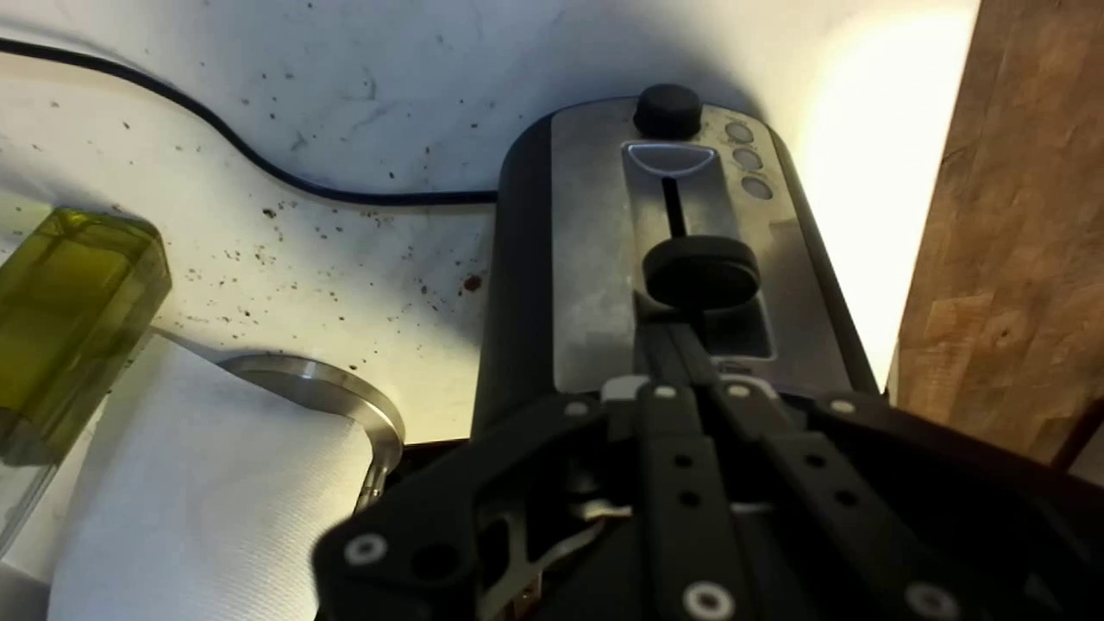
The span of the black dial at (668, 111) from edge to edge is one inch.
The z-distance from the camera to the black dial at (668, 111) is ten inches.
